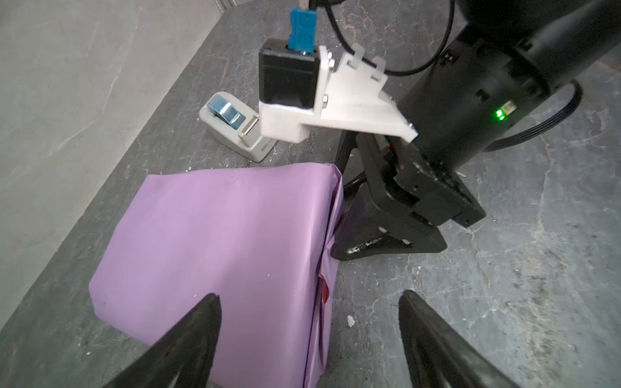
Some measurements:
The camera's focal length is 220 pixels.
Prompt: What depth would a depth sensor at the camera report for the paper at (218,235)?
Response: 16.8 cm.

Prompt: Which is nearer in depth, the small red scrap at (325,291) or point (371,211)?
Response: Point (371,211).

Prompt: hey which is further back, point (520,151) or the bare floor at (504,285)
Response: Point (520,151).

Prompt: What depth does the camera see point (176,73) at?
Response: 54.1 cm.

